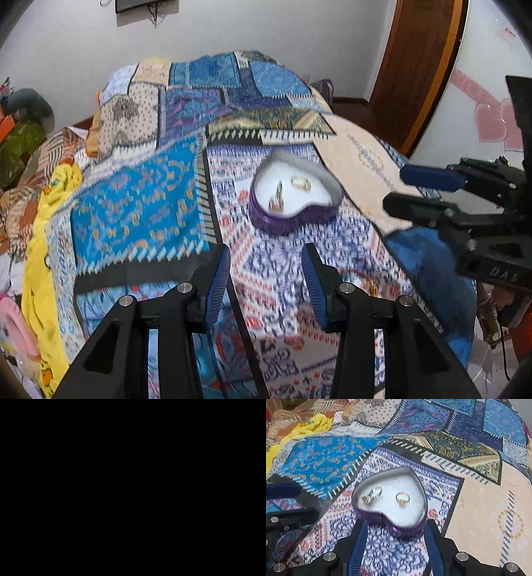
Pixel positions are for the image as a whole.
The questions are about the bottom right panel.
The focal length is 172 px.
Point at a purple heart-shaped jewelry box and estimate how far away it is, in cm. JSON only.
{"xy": [393, 527], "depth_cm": 20.2}
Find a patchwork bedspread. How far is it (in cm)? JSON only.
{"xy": [468, 454], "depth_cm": 31.7}
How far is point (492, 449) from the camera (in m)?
0.368
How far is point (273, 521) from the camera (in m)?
0.113
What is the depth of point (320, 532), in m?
0.223
